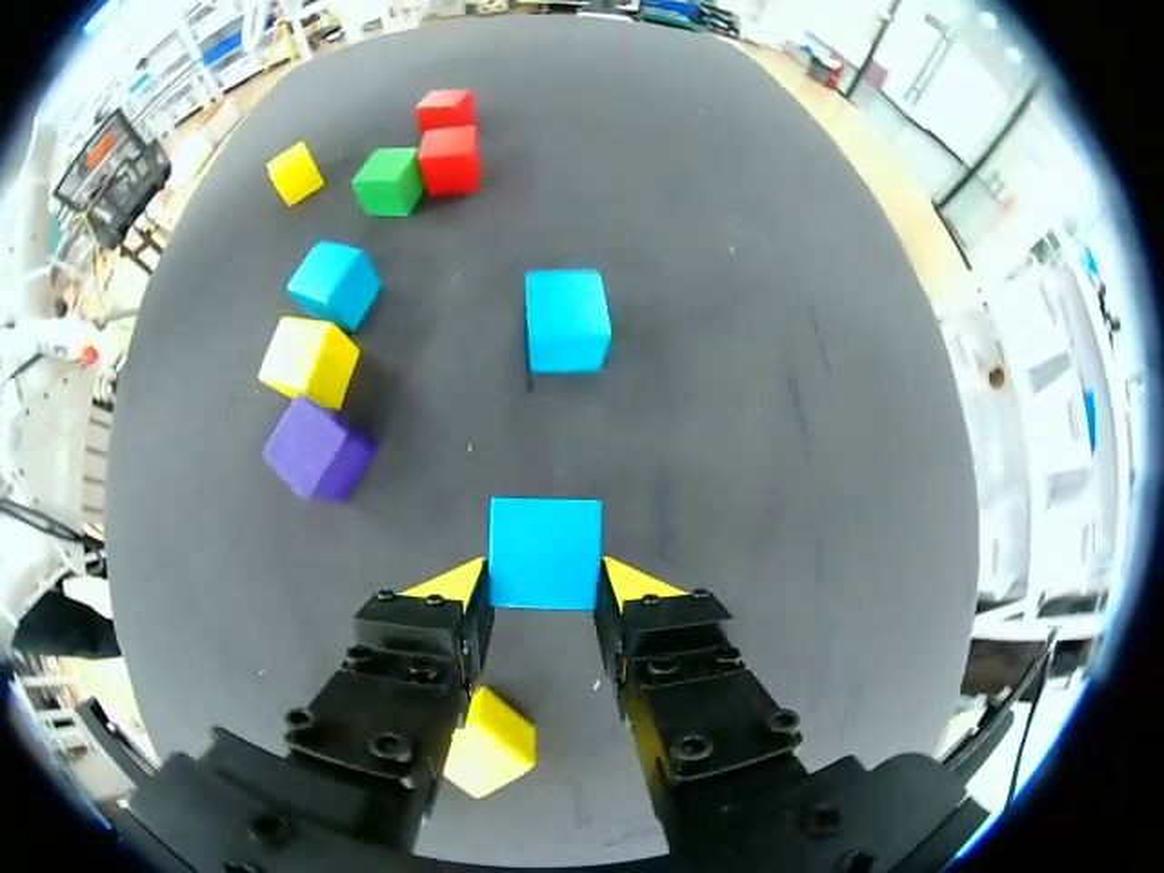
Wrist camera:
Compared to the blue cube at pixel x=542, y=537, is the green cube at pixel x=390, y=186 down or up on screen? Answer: up
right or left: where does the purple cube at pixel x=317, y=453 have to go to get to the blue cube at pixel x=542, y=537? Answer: right
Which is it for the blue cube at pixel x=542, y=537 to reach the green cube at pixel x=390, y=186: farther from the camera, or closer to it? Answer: farther
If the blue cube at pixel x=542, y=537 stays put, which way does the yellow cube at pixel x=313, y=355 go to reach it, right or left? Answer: right
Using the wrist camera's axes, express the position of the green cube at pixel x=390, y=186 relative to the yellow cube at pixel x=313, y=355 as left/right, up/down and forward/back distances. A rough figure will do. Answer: right by 0 inches / up by 4 inches / forward by 1 inch
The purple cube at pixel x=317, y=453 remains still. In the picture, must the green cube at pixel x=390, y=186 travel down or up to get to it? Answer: down
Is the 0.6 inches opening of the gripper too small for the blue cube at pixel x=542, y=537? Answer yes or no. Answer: yes
